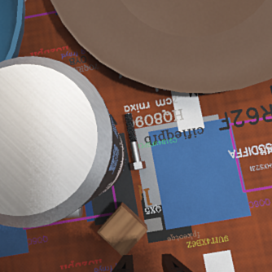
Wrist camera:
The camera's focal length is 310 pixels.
farther from camera: the can at [31, 143] or the block at [123, 229]?
Answer:
block
At what distance from the camera does the bolt at [134, 144] appear in cm? A rough figure will do.
Answer:
22
From this vantage point, how far off is the spot at pixel [127, 135] in cm? A rough figure will do.
Answer:
22
Measure how far the can at [31, 143] and the bolt at [134, 144] are from each other. Use cm. A rough figure will do.
Answer:
13
Would you say the spot at pixel [260, 245] lies more than 9 cm from where the camera is? Write 1 for yes and 0 for no.
Answer:
1
The spot at pixel [194, 119] is how far from the camera in cm? A rough figure will do.
Answer:
23
Depth to the spot at pixel [247, 19], please. Use cm. A rough figure will do.
Answer:
23
